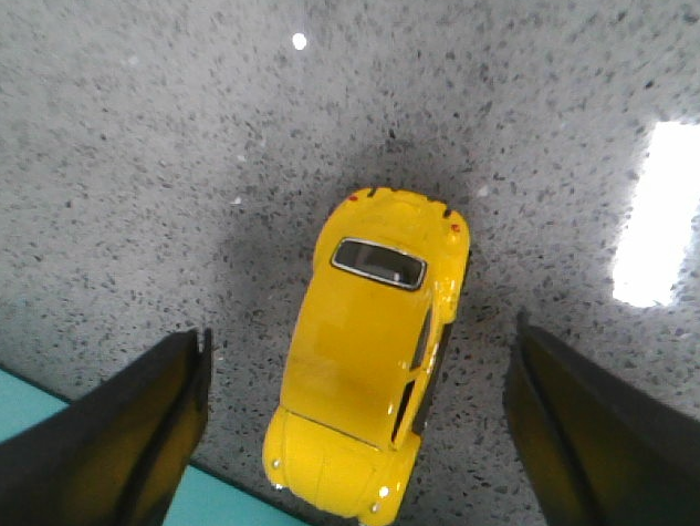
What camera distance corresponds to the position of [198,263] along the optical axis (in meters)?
0.21

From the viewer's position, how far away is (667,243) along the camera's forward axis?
16.1 centimetres

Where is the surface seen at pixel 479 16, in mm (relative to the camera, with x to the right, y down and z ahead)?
(41, -78, 170)

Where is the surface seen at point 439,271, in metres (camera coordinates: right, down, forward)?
(0.025, 0.002, 0.153)

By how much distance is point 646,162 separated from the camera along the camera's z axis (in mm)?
160

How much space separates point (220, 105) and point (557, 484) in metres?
0.17

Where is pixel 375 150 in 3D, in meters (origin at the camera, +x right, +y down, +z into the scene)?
(0.009, -0.039, 0.184)

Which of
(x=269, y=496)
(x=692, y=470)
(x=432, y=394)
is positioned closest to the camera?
(x=692, y=470)

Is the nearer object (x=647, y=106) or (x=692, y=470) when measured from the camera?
(x=692, y=470)

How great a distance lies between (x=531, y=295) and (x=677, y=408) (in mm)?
52

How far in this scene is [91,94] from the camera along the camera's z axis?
0.22 meters

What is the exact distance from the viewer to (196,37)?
0.657 feet

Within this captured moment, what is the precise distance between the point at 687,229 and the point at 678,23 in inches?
2.34

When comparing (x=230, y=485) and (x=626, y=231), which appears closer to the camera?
(x=626, y=231)

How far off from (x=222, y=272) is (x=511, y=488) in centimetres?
12.5

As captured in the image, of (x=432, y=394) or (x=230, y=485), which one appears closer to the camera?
(x=432, y=394)

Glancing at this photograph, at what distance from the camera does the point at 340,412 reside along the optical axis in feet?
0.50

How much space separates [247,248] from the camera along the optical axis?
202 mm

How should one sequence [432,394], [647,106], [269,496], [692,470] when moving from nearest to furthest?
[692,470]
[647,106]
[432,394]
[269,496]

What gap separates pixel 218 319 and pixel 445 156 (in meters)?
0.10

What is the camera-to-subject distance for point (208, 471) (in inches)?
8.50

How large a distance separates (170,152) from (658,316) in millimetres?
177

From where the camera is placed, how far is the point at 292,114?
19.2 centimetres
